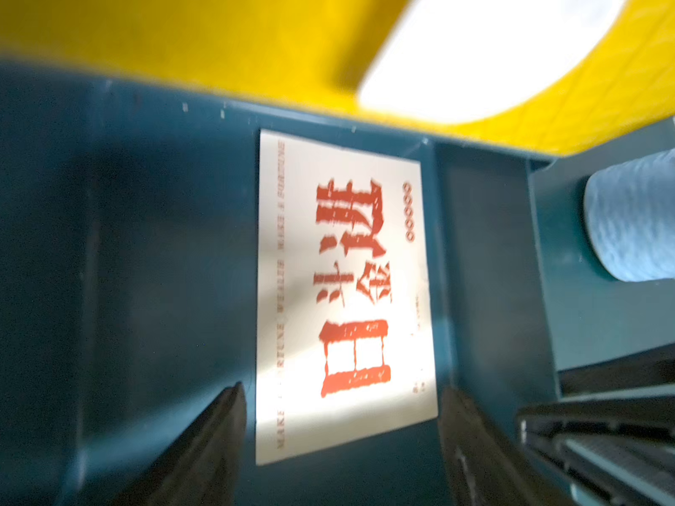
### How far is the bold-character postcard near x=346, y=285 beyond the spot at pixel x=176, y=304 as seen from the camera in centimeters? A rough figure will do. Spell it out.
three centimetres

### Say the depth of the spot at pixel x=309, y=176. In centimeters, please. A rough figure will do. Spell it out.
fifteen centimetres

### Judging from the image, how far is the spot at pixel x=176, y=304 from the bold-character postcard near x=346, y=285 in centimeters? A rough figure will do. Spell it out.
eight centimetres

